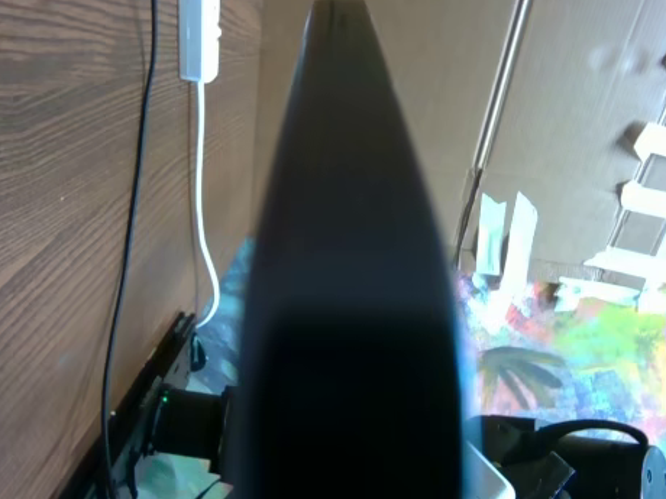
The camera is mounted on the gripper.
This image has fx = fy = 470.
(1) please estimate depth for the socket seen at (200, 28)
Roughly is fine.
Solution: Approximately 46 cm.
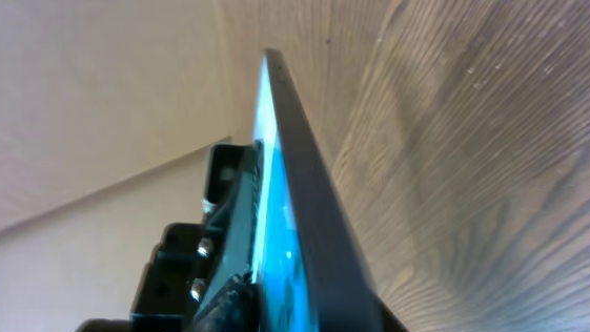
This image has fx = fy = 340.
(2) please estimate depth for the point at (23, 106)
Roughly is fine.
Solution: Approximately 57 cm.
